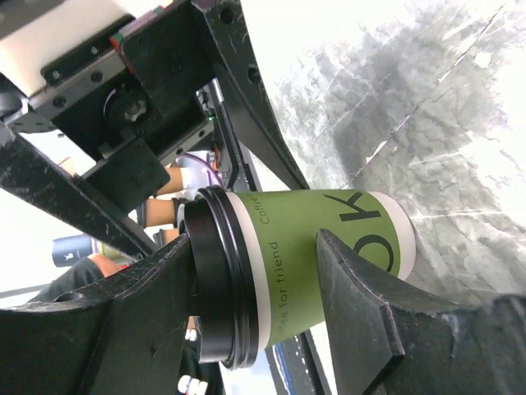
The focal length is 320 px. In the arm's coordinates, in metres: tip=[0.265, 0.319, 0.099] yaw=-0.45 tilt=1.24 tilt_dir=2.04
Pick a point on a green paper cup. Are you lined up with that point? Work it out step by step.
Green paper cup: pixel (252, 240)
Where the gripper would land if lowered vertically: (353, 220)
Error right in the image ≈ 0.011 m (as if seen from straight overhead; perspective puts the point's pixel left of the landing spot)
Error up in the image ≈ 0.003 m
Image right, in the arm's axes = (cos(yaw), sin(yaw)) = (cos(-0.45), sin(-0.45)) = (0.900, -0.435)
Image up, in the arm's axes = (-sin(yaw), cos(yaw)) = (0.435, 0.900)
Move = error right * image right + error up * image up = 0.011 * (0.900, -0.435) + 0.003 * (0.435, 0.900) = (0.011, -0.002) m
Target = tip + move = (0.265, 0.319) + (0.011, -0.002) = (0.276, 0.317) m
Distance to move = sqrt(0.011^2 + (-0.002)^2) = 0.011 m
Lined up (within 0.02 m)? 0.011 < 0.02, so yes
